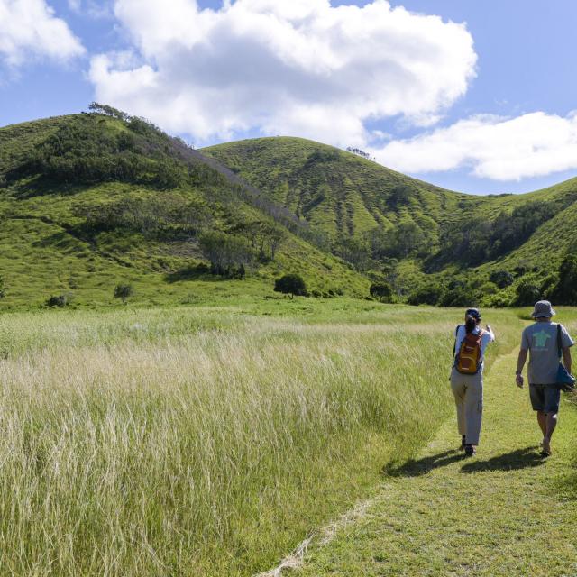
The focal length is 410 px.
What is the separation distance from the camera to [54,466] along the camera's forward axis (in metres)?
4.00

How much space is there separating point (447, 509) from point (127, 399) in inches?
181

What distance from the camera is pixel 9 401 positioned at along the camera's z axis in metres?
5.68

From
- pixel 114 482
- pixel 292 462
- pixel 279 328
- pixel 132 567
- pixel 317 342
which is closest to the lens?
pixel 132 567

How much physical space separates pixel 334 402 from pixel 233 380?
1864 millimetres

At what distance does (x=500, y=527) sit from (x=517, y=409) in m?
5.43

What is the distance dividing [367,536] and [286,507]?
0.91m

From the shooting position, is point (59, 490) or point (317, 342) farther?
point (317, 342)

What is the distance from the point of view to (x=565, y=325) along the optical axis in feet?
76.5

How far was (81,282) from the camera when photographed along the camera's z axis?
69125mm

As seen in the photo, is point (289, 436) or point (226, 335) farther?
point (226, 335)

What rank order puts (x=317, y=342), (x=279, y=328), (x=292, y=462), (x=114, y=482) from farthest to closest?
(x=279, y=328) → (x=317, y=342) → (x=292, y=462) → (x=114, y=482)

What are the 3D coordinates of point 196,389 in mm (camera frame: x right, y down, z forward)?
(-1529, 1678, 6711)

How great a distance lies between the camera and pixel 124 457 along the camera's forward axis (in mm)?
4277

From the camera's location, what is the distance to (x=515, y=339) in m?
21.2

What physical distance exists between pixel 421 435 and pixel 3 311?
178ft

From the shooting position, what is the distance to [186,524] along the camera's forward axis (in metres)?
3.95

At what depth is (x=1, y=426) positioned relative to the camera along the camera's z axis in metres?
4.80

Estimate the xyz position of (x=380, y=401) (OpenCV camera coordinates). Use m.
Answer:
(1.71, 2.10, 7.52)

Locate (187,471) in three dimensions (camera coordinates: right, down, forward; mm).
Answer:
(-1127, 2039, 4508)

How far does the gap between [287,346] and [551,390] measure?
6147 millimetres

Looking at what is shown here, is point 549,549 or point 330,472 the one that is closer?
point 549,549

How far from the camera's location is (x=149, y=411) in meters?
5.97
